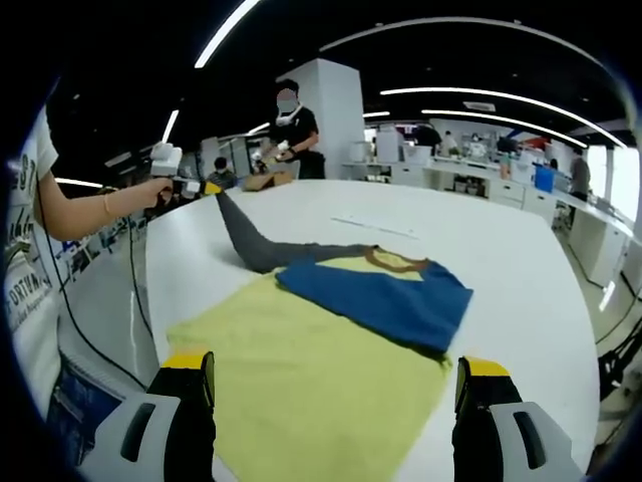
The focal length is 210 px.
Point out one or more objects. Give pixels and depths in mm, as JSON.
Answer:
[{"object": "white bench", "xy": [502, 261], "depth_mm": 354}, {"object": "garment", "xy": [321, 351], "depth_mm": 239}]

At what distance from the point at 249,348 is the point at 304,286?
142 millimetres

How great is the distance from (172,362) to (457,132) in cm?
605.4

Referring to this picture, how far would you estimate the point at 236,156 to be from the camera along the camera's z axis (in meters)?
4.660

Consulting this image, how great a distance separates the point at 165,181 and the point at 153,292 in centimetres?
26.8

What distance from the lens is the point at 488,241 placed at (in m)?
0.439

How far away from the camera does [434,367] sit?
193mm

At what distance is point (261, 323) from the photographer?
28.9 centimetres

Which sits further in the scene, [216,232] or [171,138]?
[171,138]

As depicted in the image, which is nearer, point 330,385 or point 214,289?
point 330,385

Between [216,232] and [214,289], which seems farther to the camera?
[216,232]

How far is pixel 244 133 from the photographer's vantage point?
4.669 meters

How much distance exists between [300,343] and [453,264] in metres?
0.320

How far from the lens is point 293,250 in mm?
484

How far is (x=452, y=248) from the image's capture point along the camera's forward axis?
42.7 centimetres

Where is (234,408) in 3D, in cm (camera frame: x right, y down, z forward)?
(-10.7, 16.6, 17.1)

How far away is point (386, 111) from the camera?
4.794 m

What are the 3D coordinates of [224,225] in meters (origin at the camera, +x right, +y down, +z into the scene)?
(-0.417, -0.122, 0.746)
